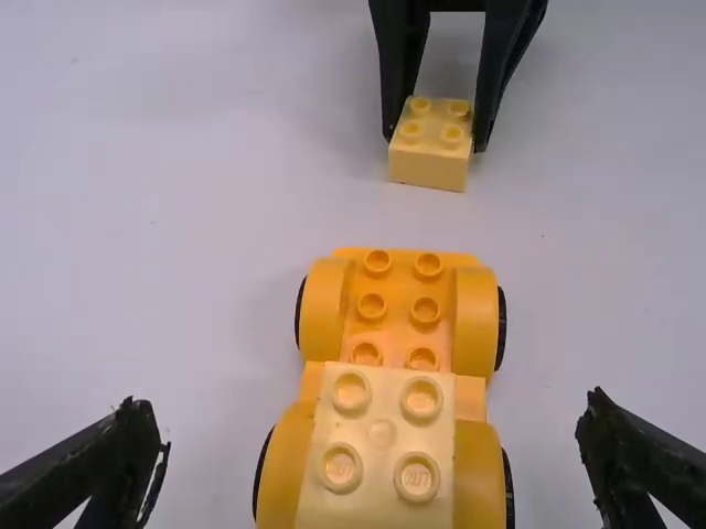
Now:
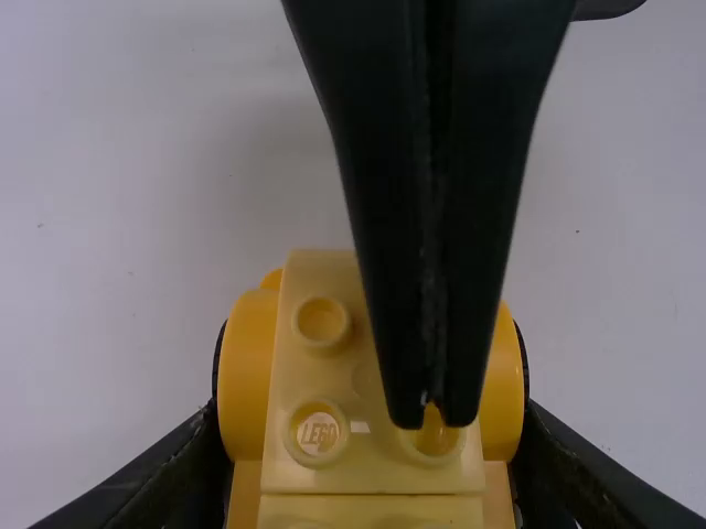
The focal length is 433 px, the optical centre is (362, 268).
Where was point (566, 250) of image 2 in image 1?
[534, 254]
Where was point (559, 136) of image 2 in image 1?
[539, 168]
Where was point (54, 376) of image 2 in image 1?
[161, 326]
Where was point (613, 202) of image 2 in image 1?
[577, 219]
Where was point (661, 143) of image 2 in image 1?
[622, 174]
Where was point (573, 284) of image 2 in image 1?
[536, 278]
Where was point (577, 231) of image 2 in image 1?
[544, 240]
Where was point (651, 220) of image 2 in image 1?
[605, 233]
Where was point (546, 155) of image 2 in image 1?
[526, 183]
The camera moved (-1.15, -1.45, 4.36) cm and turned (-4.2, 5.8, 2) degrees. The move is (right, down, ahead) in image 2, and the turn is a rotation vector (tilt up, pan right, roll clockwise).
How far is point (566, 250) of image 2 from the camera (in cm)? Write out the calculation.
In image 1: (534, 254)
Lens distortion: small
Corrected for the turn = (534, 254) rotated by (4.2, -5.8, -2) degrees = (485, 218)
Shift in x = 485 - 566 = -81 px
Pixels from centre = 485 - 362 = 123 px
Depth = (focal length · move right - pixels from centre · move ahead) / shift = (433 · (-1.15) - 123 · 4.36) / (-81) = (-497.95 - 536.28) / (-81) = -1034.23 / (-81) = 12.8 cm
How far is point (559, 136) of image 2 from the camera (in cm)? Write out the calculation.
In image 1: (539, 168)
Lens distortion: small
Corrected for the turn = (539, 168) rotated by (4.2, -5.8, -2) degrees = (489, 133)
Shift in x = 489 - 559 = -70 px
Pixels from centre = 489 - 362 = 127 px
Depth = (focal length · move right - pixels from centre · move ahead) / shift = (433 · (-1.15) - 127 · 4.36) / (-70) = (-497.95 - 553.72) / (-70) = -1051.67 / (-70) = 15.0 cm
